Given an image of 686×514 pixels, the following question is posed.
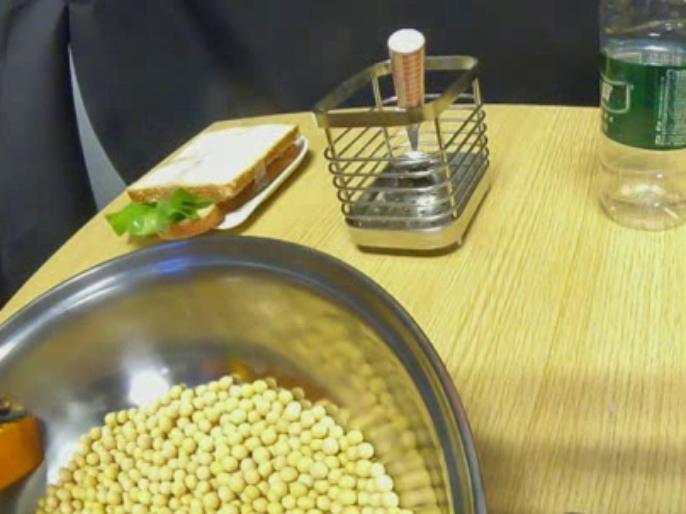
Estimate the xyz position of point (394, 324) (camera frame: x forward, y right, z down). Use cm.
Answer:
(16.3, 1.5, 2.3)

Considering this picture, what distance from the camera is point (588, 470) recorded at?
0.197 metres

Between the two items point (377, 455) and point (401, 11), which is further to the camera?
point (401, 11)

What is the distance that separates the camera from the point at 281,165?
0.468 metres

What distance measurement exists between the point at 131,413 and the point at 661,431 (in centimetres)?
25.7

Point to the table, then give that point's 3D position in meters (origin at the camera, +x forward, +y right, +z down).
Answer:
[629, 329], at (0.254, 0.149, 0.042)

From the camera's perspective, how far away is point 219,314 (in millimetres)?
238

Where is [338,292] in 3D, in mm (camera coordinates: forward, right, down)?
(186, -2, 14)

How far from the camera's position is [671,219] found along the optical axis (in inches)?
11.63

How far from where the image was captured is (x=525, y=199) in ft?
1.233

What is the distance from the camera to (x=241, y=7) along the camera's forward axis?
635mm

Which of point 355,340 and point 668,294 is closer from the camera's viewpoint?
point 355,340

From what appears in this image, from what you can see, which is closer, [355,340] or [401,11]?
[355,340]

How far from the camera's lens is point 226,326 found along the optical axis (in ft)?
0.787

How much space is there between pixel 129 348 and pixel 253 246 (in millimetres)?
96

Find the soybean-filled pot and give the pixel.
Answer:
(238, 329)

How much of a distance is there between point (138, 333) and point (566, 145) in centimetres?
36.2

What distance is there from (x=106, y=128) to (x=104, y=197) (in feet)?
0.442

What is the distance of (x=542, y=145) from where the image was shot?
0.432 metres
